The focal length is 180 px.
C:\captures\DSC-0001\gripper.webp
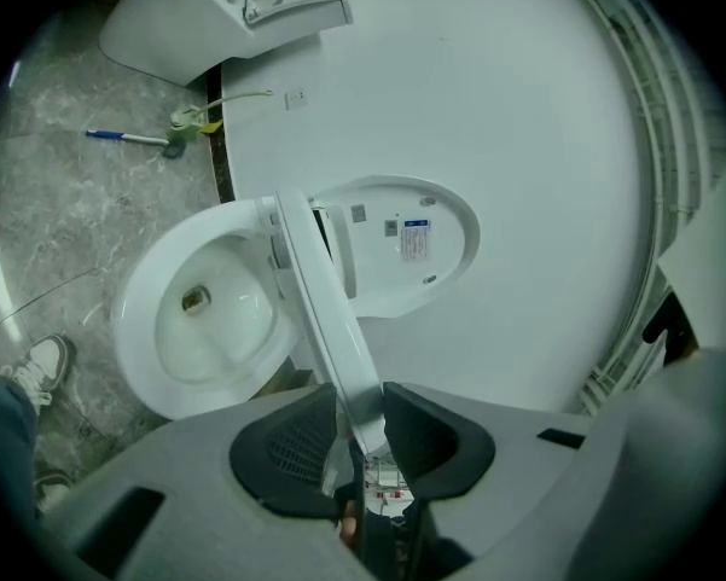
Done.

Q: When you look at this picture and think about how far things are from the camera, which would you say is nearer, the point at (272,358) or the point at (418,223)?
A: point at (272,358)
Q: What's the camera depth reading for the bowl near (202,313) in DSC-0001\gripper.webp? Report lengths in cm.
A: 41
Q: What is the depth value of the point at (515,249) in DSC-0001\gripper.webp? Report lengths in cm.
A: 61
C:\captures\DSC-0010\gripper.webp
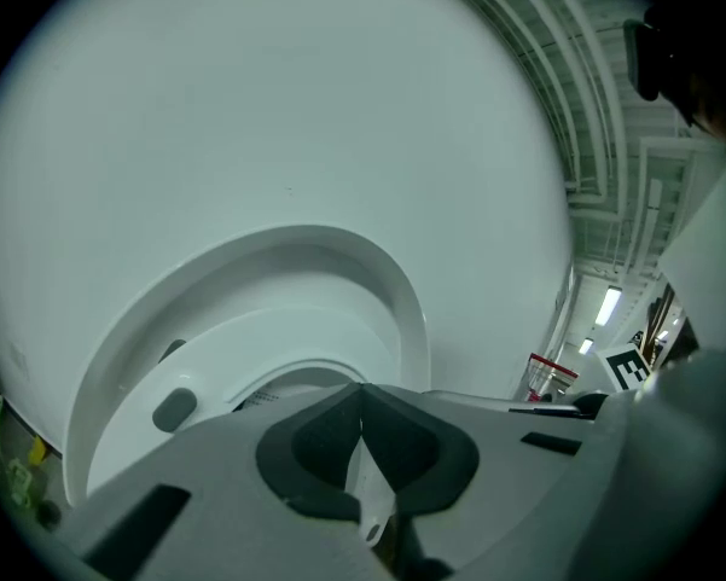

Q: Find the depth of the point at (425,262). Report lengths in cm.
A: 29
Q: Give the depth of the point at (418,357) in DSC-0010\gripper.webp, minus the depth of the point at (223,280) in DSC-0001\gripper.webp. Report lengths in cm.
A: -19
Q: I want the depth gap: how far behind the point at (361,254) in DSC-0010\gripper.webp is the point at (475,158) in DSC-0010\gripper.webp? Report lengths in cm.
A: 12
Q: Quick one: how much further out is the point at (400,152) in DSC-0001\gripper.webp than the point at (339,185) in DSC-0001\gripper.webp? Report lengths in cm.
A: 9
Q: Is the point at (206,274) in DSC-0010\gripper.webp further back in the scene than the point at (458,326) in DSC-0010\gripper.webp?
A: No
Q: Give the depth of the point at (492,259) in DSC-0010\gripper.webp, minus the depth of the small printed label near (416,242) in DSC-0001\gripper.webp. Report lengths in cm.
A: -17
